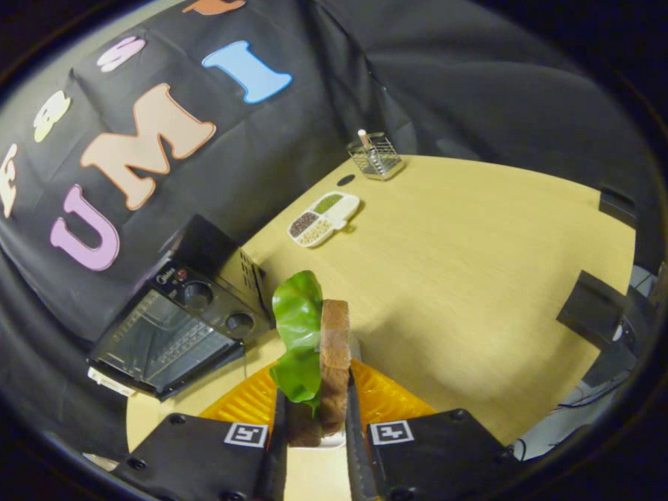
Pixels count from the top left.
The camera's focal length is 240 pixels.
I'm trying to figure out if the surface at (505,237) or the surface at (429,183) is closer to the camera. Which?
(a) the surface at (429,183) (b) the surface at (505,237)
(b)

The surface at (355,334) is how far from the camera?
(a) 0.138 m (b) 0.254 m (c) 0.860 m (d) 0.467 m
(b)

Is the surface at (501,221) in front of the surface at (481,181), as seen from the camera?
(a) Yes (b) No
(a)

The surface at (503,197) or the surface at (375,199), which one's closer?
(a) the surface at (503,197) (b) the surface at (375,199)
(a)

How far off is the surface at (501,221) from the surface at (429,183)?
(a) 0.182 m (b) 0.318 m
(a)

